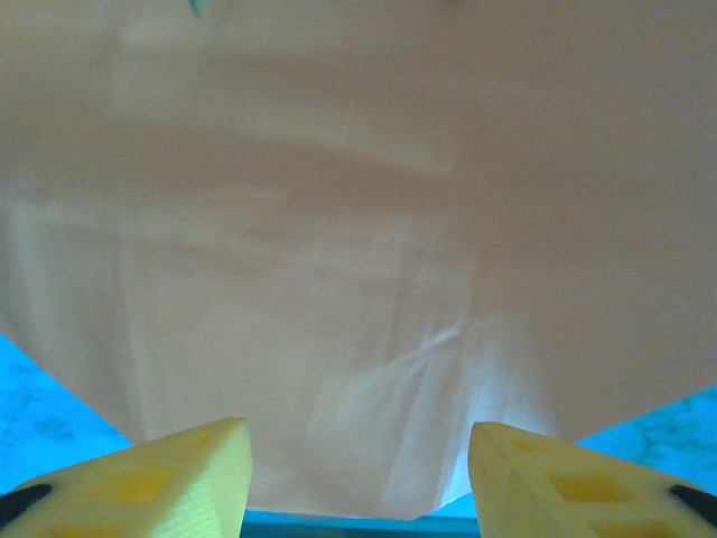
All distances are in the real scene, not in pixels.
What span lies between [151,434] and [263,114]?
13.1 centimetres

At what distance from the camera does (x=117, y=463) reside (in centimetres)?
7.1

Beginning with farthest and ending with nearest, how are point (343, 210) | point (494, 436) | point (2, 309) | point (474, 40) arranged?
point (2, 309), point (343, 210), point (474, 40), point (494, 436)

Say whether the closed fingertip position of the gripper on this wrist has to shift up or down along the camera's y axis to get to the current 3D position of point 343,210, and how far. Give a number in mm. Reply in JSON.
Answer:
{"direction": "up", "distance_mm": 54}

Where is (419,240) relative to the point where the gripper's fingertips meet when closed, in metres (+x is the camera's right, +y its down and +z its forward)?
(0.017, -0.045, 0.036)

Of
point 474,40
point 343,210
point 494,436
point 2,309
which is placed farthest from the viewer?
point 2,309

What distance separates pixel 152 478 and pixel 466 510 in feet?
0.50

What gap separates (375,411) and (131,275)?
95 mm

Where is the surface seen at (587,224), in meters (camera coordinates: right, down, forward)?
(0.065, -0.014, 0.124)

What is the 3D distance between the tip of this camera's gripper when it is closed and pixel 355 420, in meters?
0.07

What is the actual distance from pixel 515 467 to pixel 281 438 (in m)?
0.12

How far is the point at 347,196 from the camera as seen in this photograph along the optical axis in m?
0.12

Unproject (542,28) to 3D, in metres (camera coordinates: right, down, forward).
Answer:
(0.044, -0.058, 0.103)

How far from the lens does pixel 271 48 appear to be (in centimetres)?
10.8

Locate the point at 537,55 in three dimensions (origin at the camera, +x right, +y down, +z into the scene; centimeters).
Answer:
(4.3, -5.3, 10.6)

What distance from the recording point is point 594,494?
7.1 cm

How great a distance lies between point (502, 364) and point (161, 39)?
0.14 m

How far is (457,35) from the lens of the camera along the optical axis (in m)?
0.10

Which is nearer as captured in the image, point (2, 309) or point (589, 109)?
point (589, 109)

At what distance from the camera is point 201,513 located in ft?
0.22

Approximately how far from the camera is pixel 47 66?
11.2 centimetres

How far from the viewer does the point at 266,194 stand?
0.409ft

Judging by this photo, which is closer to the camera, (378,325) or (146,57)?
(146,57)

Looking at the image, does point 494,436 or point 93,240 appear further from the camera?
point 93,240

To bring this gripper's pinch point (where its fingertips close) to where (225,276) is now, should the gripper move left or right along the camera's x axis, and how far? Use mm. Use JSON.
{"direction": "left", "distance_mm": 42}

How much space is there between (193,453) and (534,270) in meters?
0.10

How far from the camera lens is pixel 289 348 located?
14.9 centimetres
